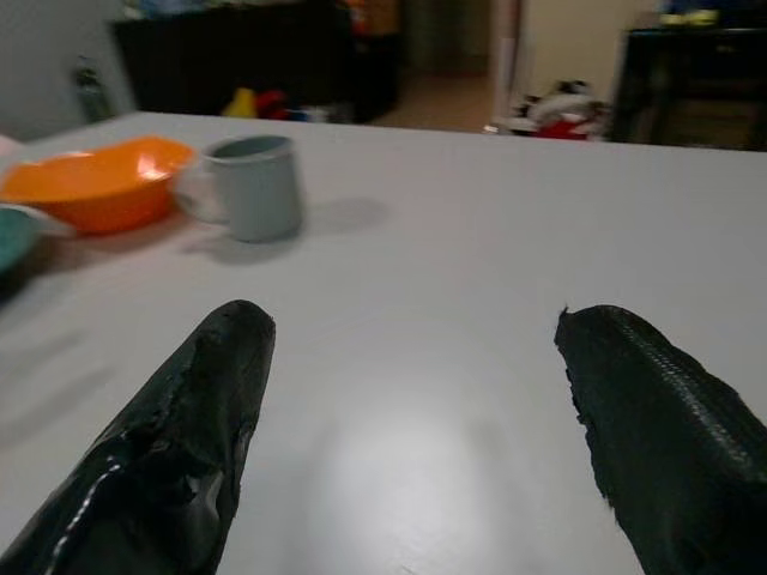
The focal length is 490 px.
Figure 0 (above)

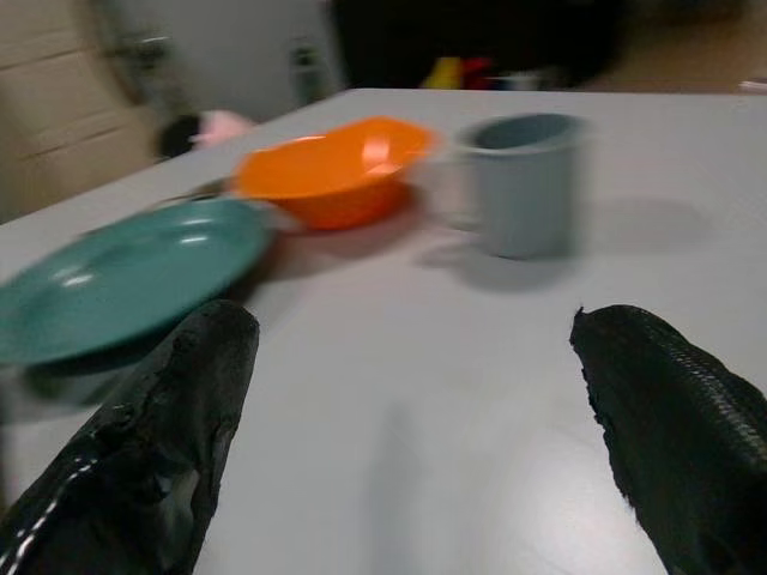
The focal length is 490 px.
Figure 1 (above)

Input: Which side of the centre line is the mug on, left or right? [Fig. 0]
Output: left
